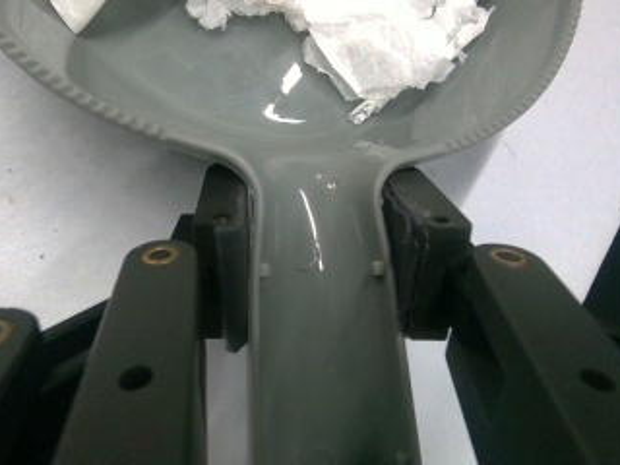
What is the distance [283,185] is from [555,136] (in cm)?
10.8

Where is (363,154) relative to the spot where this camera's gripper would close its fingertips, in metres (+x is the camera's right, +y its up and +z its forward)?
(0.017, 0.017, 0.009)

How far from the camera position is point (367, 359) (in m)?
0.086

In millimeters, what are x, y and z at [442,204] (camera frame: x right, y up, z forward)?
(27, 6, 89)

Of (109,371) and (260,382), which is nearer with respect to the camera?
(109,371)

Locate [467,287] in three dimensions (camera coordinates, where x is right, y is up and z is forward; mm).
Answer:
(28, -10, 78)

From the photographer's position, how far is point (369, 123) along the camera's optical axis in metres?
0.129

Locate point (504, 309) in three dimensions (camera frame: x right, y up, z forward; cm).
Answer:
(3.0, -1.2, 6.6)

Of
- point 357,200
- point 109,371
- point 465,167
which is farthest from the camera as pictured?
point 465,167

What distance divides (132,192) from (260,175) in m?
0.038

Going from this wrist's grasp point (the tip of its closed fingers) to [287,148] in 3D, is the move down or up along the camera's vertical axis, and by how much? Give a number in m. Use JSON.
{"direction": "up", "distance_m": 0.019}

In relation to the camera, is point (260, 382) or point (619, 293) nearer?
point (260, 382)

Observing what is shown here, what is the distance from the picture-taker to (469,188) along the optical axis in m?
0.141

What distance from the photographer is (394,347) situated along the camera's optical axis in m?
0.087

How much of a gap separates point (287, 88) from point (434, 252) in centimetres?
7.1

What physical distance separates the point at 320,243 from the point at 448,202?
2.9 cm

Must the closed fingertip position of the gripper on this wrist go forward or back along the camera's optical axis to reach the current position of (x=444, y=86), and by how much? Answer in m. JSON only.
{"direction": "forward", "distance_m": 0.027}

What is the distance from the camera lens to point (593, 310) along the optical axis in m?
0.145

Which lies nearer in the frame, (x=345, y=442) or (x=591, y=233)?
(x=345, y=442)

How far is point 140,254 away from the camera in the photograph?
75mm

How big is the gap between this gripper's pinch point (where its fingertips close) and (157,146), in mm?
46

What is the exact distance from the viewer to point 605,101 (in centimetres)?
16.4

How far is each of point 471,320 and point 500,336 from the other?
0.011 meters

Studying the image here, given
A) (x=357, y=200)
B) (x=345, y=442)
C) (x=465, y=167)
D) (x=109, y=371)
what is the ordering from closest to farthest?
(x=109, y=371) → (x=345, y=442) → (x=357, y=200) → (x=465, y=167)

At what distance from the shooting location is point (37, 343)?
0.058m

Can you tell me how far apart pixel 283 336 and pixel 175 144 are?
4.8cm

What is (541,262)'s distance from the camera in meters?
0.078
